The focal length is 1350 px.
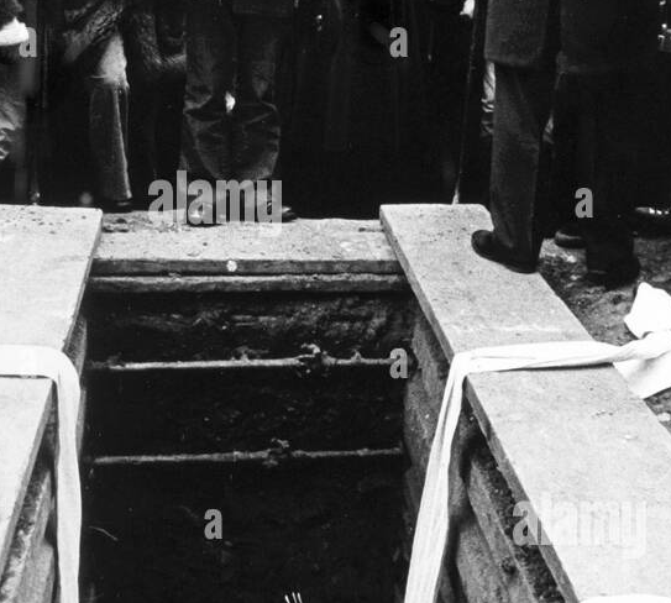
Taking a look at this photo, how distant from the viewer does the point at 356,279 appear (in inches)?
193

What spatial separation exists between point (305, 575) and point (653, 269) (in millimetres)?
1758

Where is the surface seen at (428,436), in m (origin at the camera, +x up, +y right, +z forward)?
(-0.45, 0.30, 4.56)

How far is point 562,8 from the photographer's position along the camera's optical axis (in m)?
4.42

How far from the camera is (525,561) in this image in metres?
3.24

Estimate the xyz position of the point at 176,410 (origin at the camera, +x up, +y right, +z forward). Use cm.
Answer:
(-40, -59, 495)

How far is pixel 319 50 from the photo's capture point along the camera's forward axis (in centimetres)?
660

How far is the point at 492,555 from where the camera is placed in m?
3.61

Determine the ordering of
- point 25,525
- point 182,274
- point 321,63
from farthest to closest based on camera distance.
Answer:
point 321,63, point 182,274, point 25,525

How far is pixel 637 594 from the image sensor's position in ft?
8.81

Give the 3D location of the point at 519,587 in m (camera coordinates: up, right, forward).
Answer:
(-0.68, 0.43, 3.28)

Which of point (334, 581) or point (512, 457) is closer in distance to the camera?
point (512, 457)

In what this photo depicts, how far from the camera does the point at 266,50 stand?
5.45 metres

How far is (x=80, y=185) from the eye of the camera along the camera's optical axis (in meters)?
6.39

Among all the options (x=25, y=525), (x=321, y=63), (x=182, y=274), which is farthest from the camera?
(x=321, y=63)

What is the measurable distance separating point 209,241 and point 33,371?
145 centimetres

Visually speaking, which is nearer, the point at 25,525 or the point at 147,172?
the point at 25,525

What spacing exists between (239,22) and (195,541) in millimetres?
2068

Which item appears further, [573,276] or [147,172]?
[147,172]

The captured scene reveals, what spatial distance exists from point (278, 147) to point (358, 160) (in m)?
1.23

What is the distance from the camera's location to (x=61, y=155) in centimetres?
636

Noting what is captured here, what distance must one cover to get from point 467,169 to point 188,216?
5.23 feet

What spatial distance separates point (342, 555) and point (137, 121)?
247cm
